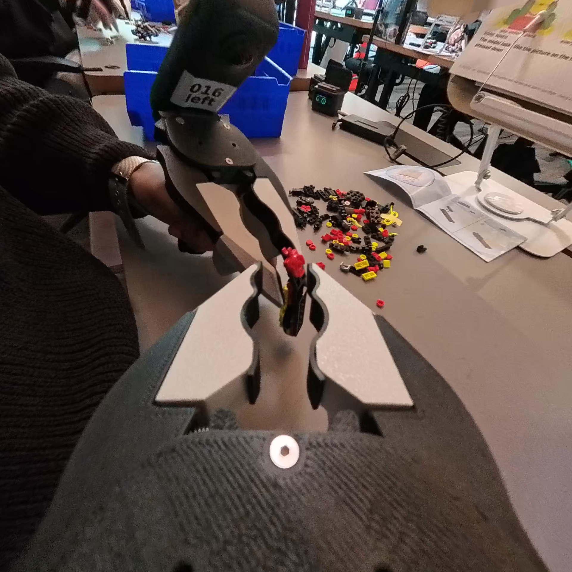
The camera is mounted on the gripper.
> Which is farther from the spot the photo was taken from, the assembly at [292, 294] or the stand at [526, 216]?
stand
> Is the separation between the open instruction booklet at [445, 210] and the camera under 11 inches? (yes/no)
No.
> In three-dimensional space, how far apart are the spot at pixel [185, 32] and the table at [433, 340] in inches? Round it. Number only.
12
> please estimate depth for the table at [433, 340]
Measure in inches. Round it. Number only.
10
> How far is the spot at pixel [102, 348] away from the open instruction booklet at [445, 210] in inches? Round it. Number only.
19
